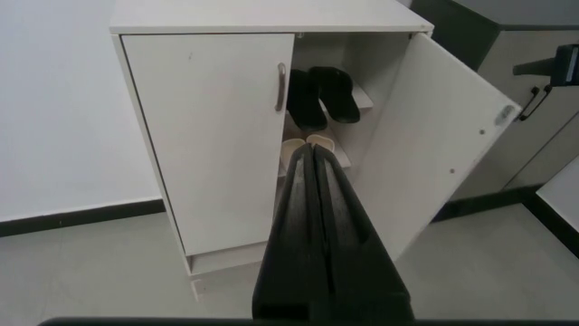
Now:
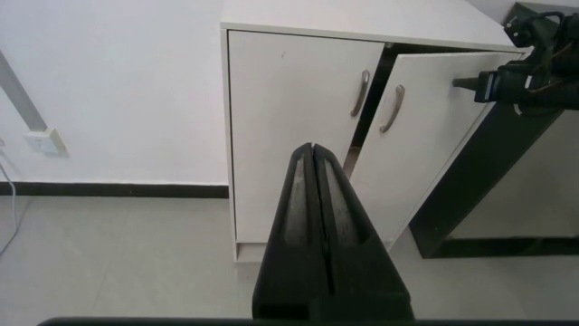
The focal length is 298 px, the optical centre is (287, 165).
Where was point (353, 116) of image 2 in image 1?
[277, 110]
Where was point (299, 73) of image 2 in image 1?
[212, 73]
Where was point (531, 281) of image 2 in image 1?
[471, 239]
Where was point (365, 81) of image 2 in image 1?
[282, 74]
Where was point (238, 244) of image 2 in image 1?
[189, 257]
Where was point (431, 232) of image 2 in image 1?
hidden
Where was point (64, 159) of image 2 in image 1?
out of view
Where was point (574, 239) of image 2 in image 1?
[501, 195]
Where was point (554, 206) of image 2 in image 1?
[480, 169]
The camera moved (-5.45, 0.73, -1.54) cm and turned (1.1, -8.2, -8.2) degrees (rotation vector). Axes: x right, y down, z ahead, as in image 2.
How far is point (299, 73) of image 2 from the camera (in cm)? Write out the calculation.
Match in image 1: (212, 73)
Lens distortion: small
With the camera's turn undone = (212, 73) rotated by (-1.1, 8.2, 8.2) degrees = (269, 75)
Disparity in x = 269 − 299 = -30 px
Pixels from centre = 269 − 287 = -18 px
Depth = (focal length × move right − pixels from centre × move ahead) / disparity = (298 × (-5.45) − (-18) × (-1.54)) / (-30) = (-1624.1 − 27.72) / (-30) = -1651.82 / (-30) = 55.1 cm
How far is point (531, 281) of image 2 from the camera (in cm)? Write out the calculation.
Match in image 1: (471, 239)
Lens distortion: small
With the camera's turn undone = (471, 239) rotated by (-1.1, 8.2, 8.2) degrees = (522, 285)
Disparity in x = 522 − 531 = -9 px, too small to triangulate
Depth ≈ 119.6 cm
